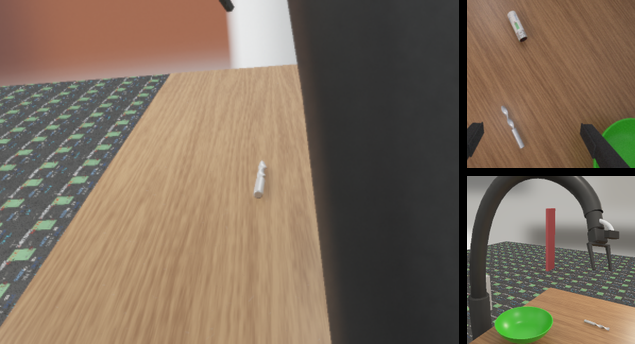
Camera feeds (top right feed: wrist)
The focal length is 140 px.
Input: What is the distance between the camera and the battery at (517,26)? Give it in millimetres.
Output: Around 316 mm.
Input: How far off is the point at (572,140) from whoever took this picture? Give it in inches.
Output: Around 12.6 in.
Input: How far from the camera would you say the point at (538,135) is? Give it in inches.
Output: Around 11.8 in.
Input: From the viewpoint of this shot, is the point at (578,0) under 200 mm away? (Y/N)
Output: N.
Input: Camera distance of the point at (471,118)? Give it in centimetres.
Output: Around 26.4 cm.
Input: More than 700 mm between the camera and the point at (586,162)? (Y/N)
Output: N.
